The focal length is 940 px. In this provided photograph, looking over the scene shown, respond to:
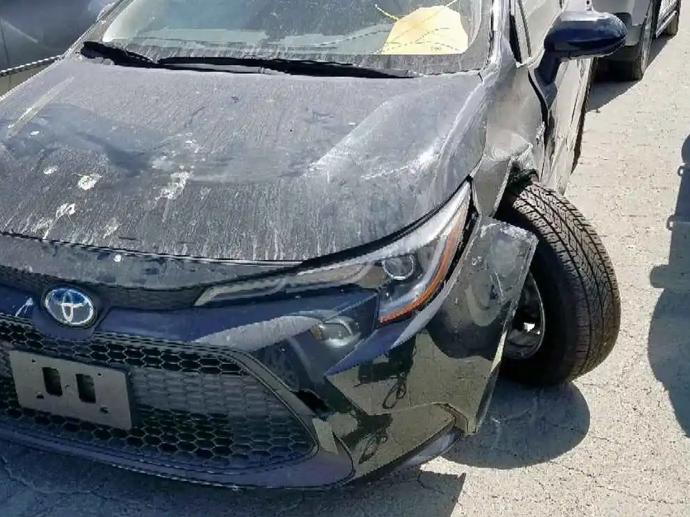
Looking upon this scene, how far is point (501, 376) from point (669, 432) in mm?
543

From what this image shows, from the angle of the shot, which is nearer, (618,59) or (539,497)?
(539,497)

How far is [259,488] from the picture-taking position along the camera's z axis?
2359mm

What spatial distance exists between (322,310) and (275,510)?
0.73 meters

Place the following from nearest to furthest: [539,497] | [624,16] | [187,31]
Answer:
[539,497] → [187,31] → [624,16]

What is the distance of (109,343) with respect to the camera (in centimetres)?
225

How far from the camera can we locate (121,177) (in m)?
2.44

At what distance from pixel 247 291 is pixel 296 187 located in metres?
0.33

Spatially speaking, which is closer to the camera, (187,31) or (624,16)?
(187,31)

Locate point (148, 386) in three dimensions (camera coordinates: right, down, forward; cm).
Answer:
(-49, 32, 230)

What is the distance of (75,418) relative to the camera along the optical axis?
95.3 inches

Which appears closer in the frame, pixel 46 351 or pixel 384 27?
pixel 46 351

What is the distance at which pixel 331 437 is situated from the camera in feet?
7.52

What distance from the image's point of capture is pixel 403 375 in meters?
2.31

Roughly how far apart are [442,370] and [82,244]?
0.95 m

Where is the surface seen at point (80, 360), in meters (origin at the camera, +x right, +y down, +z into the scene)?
(-0.66, 0.26, 2.30)

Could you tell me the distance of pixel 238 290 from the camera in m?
2.21

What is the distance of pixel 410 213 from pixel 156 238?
2.06 ft

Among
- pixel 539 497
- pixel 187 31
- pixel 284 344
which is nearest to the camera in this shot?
pixel 284 344

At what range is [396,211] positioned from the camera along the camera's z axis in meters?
2.35

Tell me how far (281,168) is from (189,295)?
449 millimetres

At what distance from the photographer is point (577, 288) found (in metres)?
2.92

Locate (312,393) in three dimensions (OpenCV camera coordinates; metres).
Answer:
(-0.08, 0.32, 2.23)
